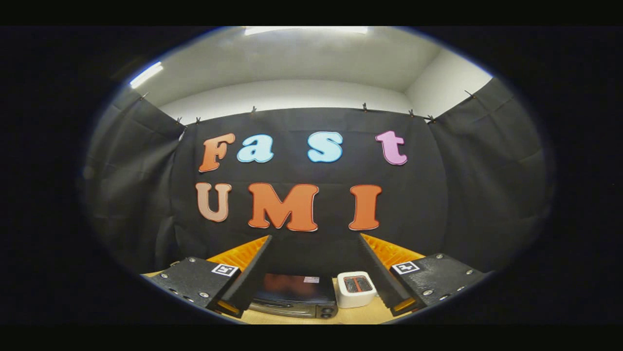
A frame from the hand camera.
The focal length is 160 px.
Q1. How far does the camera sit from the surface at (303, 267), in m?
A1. approx. 0.700 m

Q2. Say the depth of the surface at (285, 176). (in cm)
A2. approx. 79.8 cm

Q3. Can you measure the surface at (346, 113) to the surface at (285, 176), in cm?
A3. approx. 58.3 cm

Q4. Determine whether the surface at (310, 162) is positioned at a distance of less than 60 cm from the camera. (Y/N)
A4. N

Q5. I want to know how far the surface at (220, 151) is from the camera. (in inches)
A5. approx. 33.3 in

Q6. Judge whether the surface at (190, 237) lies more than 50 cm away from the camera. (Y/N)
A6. Y

